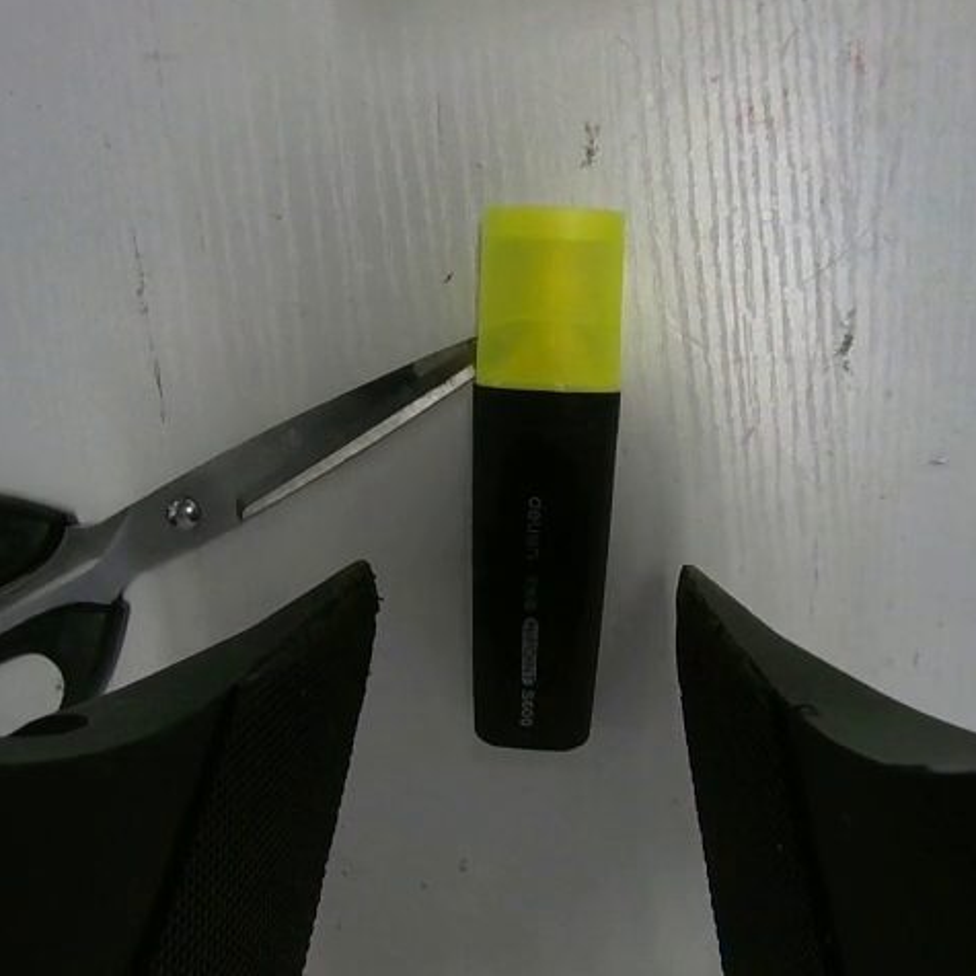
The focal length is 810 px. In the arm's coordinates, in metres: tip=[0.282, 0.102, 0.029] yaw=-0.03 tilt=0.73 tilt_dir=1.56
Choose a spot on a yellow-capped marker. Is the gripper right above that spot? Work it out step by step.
Yellow-capped marker: pixel (547, 586)
Where the gripper would land: (523, 577)
Error right in the picture ≈ 0.004 m
Error up in the picture ≈ -0.002 m
Picture right, in the arm's axes = (cos(yaw), sin(yaw)) = (cos(-0.03), sin(-0.03)) = (1.000, -0.030)
Picture up, in the arm's axes = (-sin(yaw), cos(yaw)) = (0.030, 1.000)
Move = error right × picture right + error up × picture up = 0.004 × (1.000, -0.030) + (-0.002) × (0.030, 1.000) = (0.004, -0.002) m
Goal = tip + move = (0.282, 0.102) + (0.004, -0.002) = (0.286, 0.100) m
Length of the move = √(0.004² + (-0.002)²) = 0.004 m
Lined up (within 0.02 m)? 0.004 < 0.02, so yes
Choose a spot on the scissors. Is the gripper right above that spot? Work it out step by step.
Scissors: pixel (206, 504)
Where the gripper would land: (523, 577)
Error right in the picture ≈ -0.066 m
Error up in the picture ≈ 0.011 m
Picture right, in the arm's axes = (cos(yaw), sin(yaw)) = (cos(-0.03), sin(-0.03)) = (1.000, -0.030)
Picture up, in the arm's axes = (-sin(yaw), cos(yaw)) = (0.030, 1.000)
Move = error right × picture right + error up × picture up = -0.066 × (1.000, -0.030) + 0.011 × (0.030, 1.000) = (-0.066, 0.013) m
Goal = tip + move = (0.282, 0.102) + (-0.066, 0.013) = (0.216, 0.115) m
Length of the move = √((-0.066)² + 0.013²) = 0.067 m
Lined up (within 0.02 m)? 0.067 ≥ 0.02, so no
